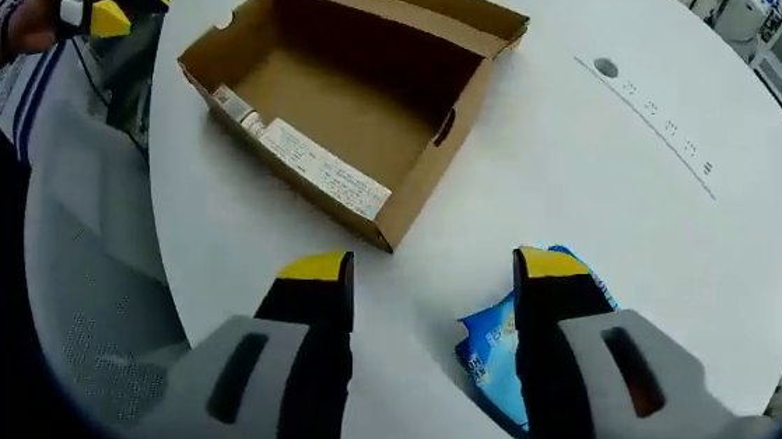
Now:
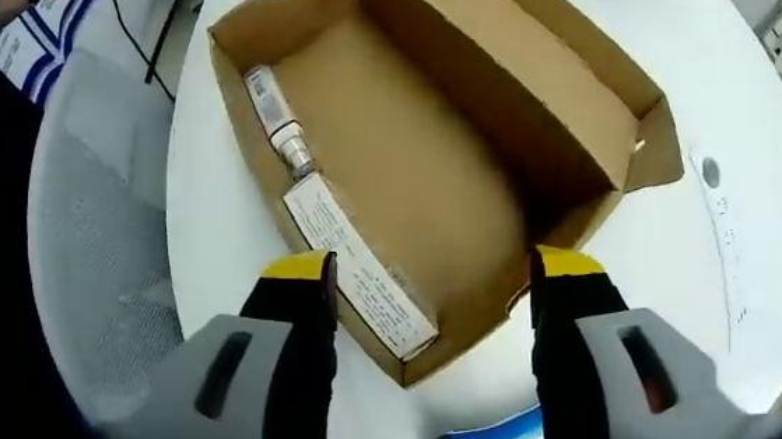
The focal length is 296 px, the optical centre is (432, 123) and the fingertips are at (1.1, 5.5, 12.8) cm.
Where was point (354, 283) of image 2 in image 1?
[321, 176]
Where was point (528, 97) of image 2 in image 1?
[416, 34]
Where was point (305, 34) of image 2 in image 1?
[249, 59]
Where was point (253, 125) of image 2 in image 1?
[225, 117]
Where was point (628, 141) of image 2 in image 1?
[499, 46]
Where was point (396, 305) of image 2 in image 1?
[356, 181]
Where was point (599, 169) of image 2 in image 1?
[470, 52]
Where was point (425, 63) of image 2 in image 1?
[341, 53]
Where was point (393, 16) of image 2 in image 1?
[314, 26]
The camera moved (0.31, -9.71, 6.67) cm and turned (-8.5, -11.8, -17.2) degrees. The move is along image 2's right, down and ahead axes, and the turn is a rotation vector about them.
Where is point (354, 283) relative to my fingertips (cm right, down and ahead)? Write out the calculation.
Match in image 1: (321, 176)
Lens distortion: too large to triangulate
Depth: about 13.8 cm
Right of the camera: about -4.2 cm
Down from the camera: about 8.6 cm
Offset = (right, down, depth) - fingertips = (-4.2, 8.6, 13.8) - (1.1, 5.5, 12.8) = (-5.3, 3.1, 1.0) cm
Between the fingers? no
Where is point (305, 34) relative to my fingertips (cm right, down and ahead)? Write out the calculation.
Match in image 1: (249, 59)
Lens distortion: too large to triangulate
Depth: about 27.2 cm
Right of the camera: about -12.9 cm
Down from the camera: about -9.2 cm
Offset = (right, down, depth) - fingertips = (-12.9, -9.2, 27.2) - (1.1, 5.5, 12.8) = (-14.0, -14.7, 14.4) cm
Between the fingers? no
